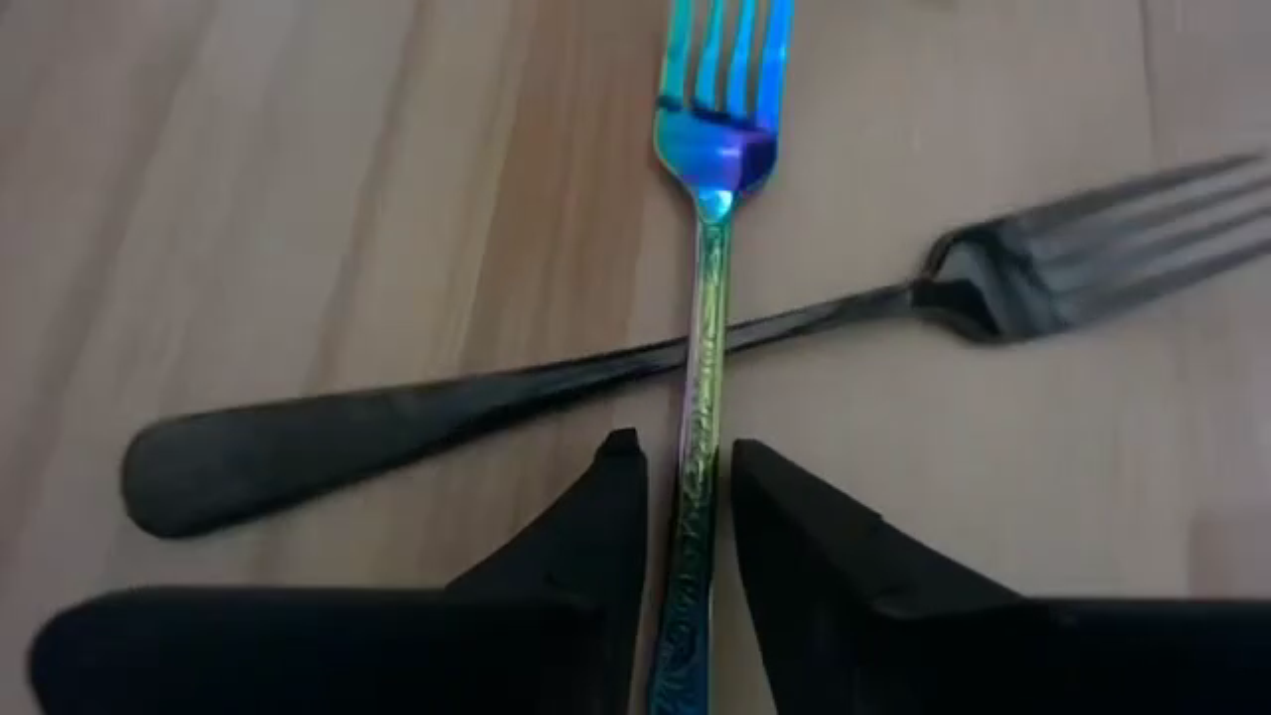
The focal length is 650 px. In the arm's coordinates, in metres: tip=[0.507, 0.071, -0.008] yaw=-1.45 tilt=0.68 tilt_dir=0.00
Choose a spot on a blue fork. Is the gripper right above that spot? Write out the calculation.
Blue fork: pixel (700, 298)
Spot straight below the gripper: (699, 476)
Error right in the image ~ -0.003 m
Error up in the image ~ 0.027 m
Image right, in the arm's axes = (cos(yaw), sin(yaw)) = (cos(-1.45), sin(-1.45)) = (0.121, -0.993)
Image up, in the arm's axes = (-sin(yaw), cos(yaw)) = (0.993, 0.121)
Move = error right * image right + error up * image up = -0.003 * (0.121, -0.993) + 0.027 * (0.993, 0.121) = (0.026, 0.006) m
New position = tip + move = (0.507, 0.071) + (0.026, 0.006) = (0.533, 0.077) m
Length of the move = sqrt(0.026**2 + 0.006**2) = 0.027 m
Lined up (within 0.02 m)? 0.027 >= 0.02, so no
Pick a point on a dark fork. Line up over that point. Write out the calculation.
Dark fork: pixel (594, 378)
Spot straight below the gripper: (699, 476)
Error right in the image ~ -0.018 m
Error up in the image ~ 0.014 m
Image right, in the arm's axes = (cos(yaw), sin(yaw)) = (cos(-1.45), sin(-1.45)) = (0.121, -0.993)
Image up, in the arm's axes = (-sin(yaw), cos(yaw)) = (0.993, 0.121)
Move = error right * image right + error up * image up = -0.018 * (0.121, -0.993) + 0.014 * (0.993, 0.121) = (0.012, 0.020) m
New position = tip + move = (0.507, 0.071) + (0.012, 0.020) = (0.519, 0.091) m
Length of the move = sqrt(0.012**2 + 0.020**2) = 0.023 m
Lined up to begin with (within 0.02 m)? 0.023 >= 0.02, so no
